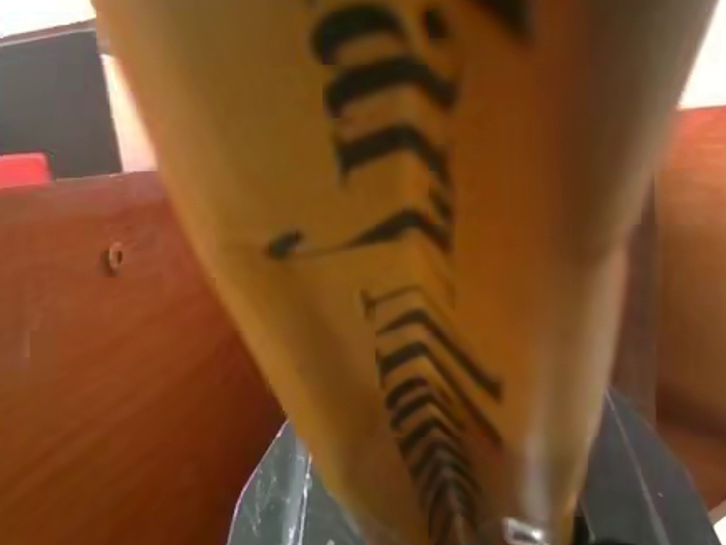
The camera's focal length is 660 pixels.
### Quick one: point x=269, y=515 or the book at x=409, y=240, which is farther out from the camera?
Point x=269, y=515

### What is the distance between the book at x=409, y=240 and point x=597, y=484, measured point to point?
3.8 cm

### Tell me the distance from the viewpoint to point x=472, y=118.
4.1 cm

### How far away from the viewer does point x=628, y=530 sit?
6.0 cm

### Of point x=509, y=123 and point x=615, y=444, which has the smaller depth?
Point x=509, y=123

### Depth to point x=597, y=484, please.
6.6 cm

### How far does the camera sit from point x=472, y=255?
4.5 cm

